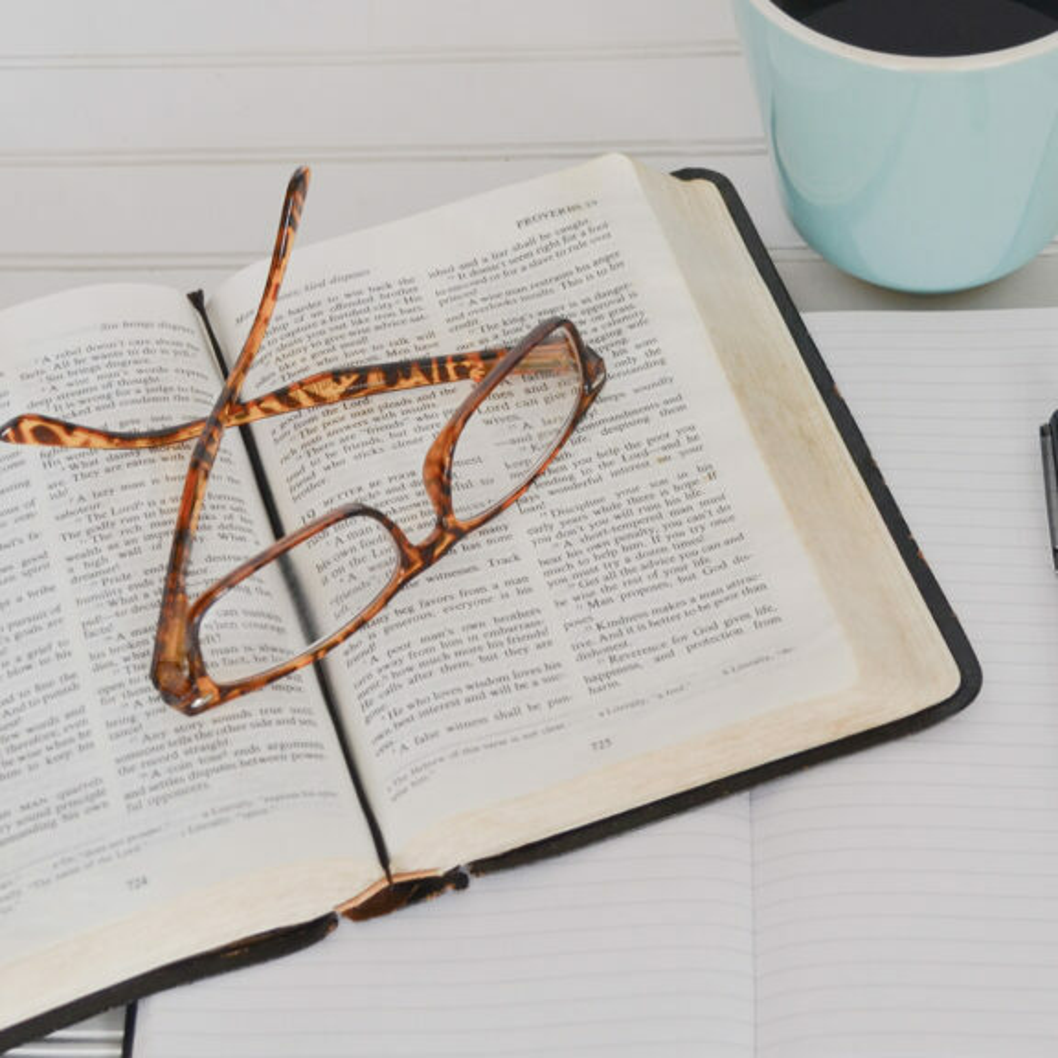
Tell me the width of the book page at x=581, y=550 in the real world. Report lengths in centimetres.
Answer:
Probably around 11.7 centimetres.
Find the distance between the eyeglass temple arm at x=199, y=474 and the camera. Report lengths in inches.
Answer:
Depth: 21.2 inches.
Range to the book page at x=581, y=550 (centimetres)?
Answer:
53.7 centimetres.
